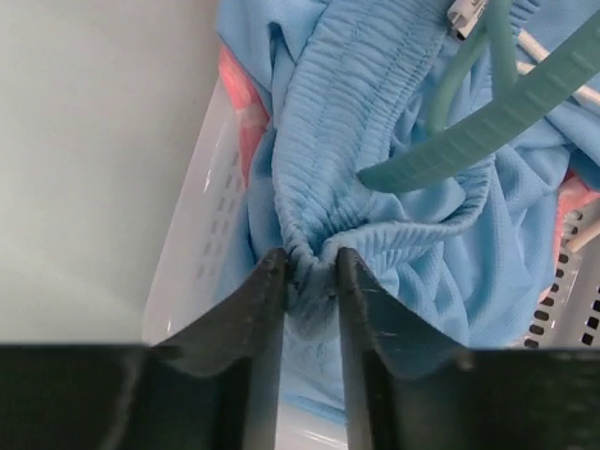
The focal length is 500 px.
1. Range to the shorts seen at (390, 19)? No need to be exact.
About 0.19 m.
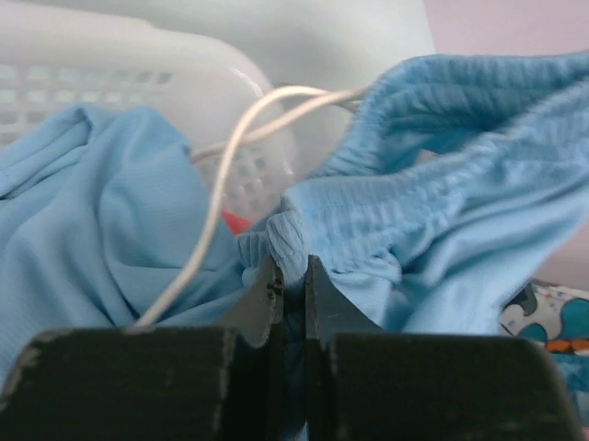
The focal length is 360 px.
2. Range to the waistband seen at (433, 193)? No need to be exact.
About 0.16 m.
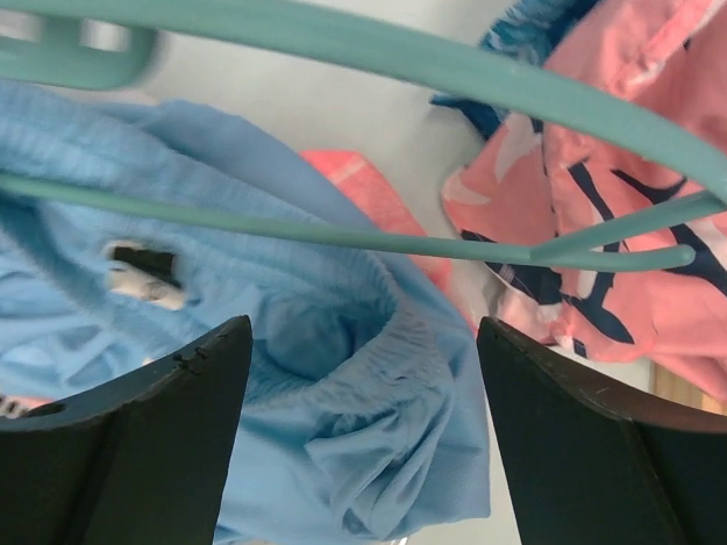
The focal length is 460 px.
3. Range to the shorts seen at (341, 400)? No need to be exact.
About 0.18 m.
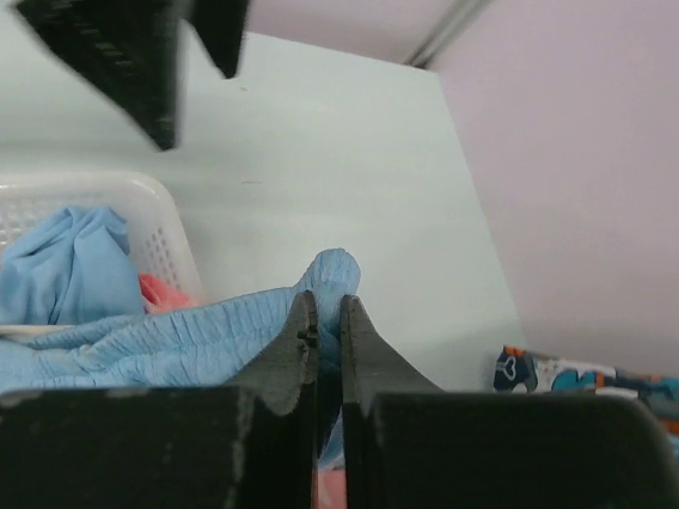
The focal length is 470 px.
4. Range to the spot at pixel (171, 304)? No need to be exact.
About 0.37 m.
